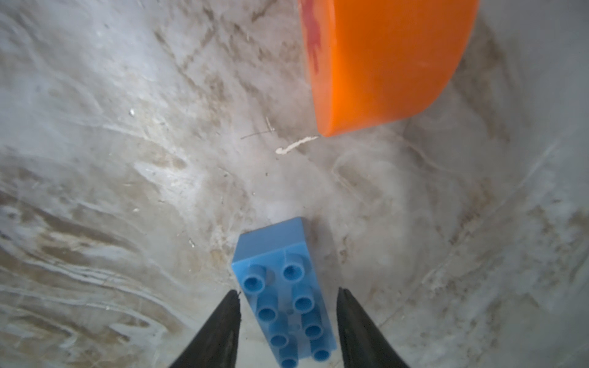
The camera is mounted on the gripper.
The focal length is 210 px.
Estimate the camera's range to the long light-blue brick at [282, 297]. Give it in inches.
4in.

